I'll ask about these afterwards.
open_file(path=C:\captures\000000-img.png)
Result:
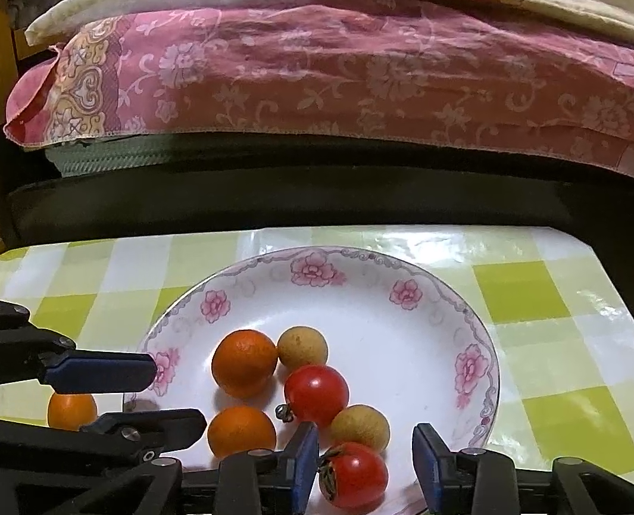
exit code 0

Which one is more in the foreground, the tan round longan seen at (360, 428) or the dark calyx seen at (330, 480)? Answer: The dark calyx
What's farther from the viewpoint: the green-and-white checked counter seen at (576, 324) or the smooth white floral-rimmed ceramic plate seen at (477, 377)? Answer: The green-and-white checked counter
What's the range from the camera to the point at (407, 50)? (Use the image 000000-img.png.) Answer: Approximately 0.287 meters
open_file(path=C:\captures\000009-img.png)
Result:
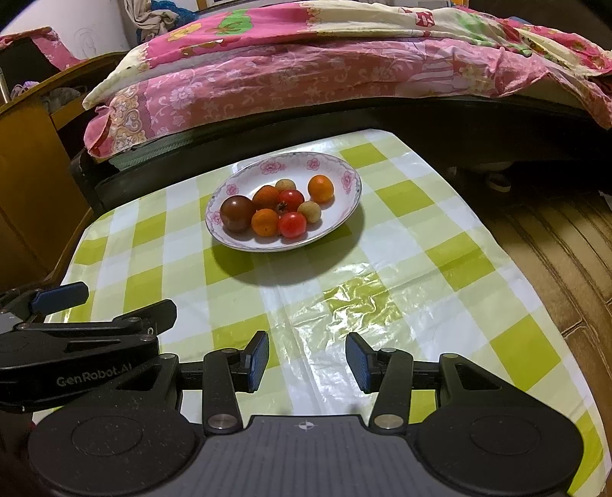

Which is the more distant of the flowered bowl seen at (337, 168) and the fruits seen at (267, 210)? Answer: The flowered bowl
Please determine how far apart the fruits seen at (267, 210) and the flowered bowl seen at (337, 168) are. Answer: Approximately 0.112 meters
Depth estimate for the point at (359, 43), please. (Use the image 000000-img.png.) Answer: Approximately 0.293 meters
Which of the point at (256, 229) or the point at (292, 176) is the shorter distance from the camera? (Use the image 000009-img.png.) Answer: The point at (256, 229)
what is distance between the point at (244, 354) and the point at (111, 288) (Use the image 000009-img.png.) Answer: Approximately 0.303 meters
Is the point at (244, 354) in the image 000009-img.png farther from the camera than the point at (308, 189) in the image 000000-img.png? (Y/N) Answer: N
